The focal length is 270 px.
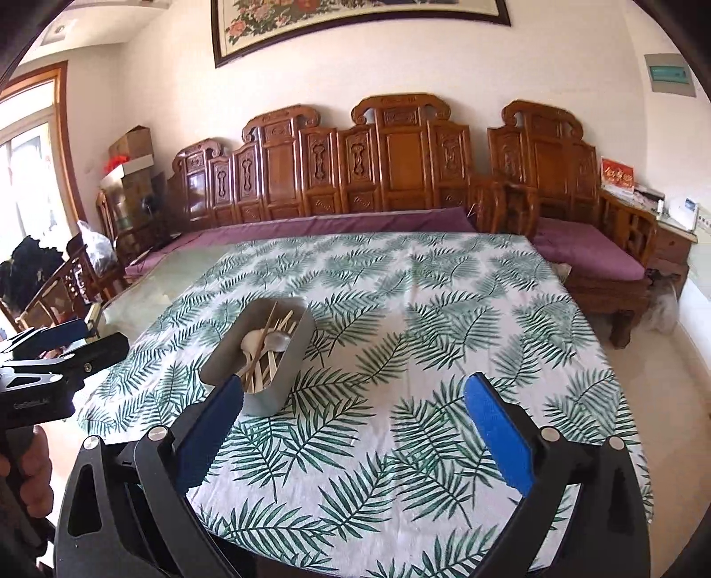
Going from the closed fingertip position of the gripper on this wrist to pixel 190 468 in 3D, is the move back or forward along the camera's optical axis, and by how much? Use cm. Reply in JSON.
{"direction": "back", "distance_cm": 6.5}

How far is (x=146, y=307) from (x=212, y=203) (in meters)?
1.25

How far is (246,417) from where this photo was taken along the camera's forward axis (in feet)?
1.09

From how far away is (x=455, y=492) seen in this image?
21.9 cm

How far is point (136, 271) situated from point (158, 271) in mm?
753

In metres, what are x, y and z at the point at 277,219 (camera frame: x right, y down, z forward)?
(-0.460, -0.484, 1.548)

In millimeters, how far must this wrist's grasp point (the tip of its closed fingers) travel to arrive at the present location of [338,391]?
247

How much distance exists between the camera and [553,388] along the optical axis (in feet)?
0.96

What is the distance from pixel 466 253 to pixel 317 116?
1195 mm

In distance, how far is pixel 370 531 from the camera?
0.20 m

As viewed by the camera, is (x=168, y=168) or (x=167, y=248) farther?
(x=168, y=168)

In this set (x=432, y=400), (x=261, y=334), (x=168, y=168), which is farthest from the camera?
(x=168, y=168)

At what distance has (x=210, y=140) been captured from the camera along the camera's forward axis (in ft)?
4.71

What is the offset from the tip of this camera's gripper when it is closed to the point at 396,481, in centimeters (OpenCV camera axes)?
(4.4, 15.6, 11.3)

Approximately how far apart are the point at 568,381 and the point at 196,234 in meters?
2.00

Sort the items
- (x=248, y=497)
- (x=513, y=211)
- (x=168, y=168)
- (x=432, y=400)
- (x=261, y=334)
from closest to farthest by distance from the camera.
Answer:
(x=248, y=497)
(x=432, y=400)
(x=261, y=334)
(x=513, y=211)
(x=168, y=168)

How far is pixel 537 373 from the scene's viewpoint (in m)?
0.32

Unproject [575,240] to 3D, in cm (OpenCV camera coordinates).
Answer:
(94.0, -25.4, 85.8)

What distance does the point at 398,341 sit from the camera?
0.42m

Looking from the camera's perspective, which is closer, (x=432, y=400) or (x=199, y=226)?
(x=432, y=400)

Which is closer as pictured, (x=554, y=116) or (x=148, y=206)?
(x=554, y=116)

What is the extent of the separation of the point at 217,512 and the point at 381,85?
168.9cm

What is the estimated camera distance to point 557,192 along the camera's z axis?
108.3 cm

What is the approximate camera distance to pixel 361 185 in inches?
53.64

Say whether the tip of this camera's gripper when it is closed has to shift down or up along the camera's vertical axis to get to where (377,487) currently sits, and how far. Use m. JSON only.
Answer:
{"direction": "down", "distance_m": 0.161}

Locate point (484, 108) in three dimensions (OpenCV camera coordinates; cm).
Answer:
(68.9, -101.2, 105.9)

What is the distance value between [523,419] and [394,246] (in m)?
0.67
